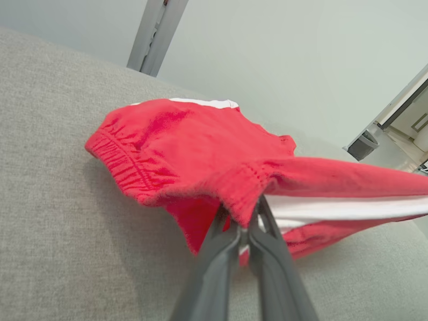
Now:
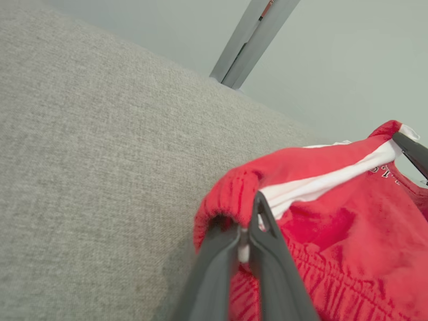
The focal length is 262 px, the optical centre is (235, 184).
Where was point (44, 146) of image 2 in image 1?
out of view
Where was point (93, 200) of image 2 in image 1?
out of view
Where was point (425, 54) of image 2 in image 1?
[309, 33]
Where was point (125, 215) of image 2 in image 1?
[19, 119]
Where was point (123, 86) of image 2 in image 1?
[22, 59]
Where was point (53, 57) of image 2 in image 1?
out of view
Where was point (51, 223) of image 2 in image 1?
out of view
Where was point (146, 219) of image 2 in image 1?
[33, 122]
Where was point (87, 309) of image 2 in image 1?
out of view
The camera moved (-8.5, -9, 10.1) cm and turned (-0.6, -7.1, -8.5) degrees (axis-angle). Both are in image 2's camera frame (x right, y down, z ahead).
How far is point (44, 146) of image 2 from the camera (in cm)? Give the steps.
In image 1: out of view, so can't triangulate
Depth ~ 11.5 cm
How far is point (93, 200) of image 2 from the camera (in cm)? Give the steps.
In image 1: out of view, so can't triangulate
Depth ~ 11.3 cm
